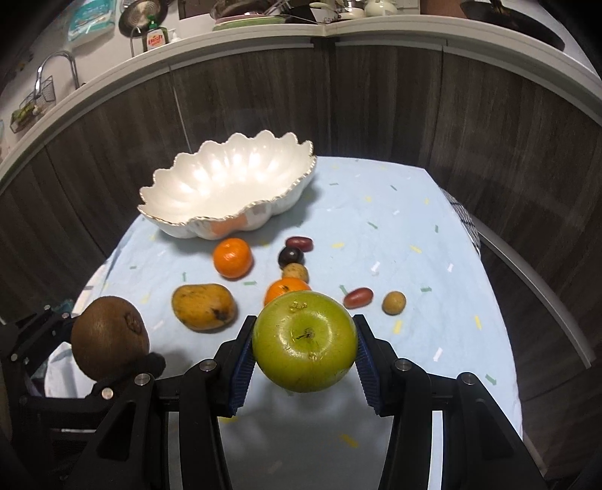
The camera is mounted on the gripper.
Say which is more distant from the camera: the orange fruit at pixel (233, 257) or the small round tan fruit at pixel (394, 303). orange fruit
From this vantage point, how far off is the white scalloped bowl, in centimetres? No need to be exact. 39
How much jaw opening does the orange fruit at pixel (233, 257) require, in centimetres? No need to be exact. 4
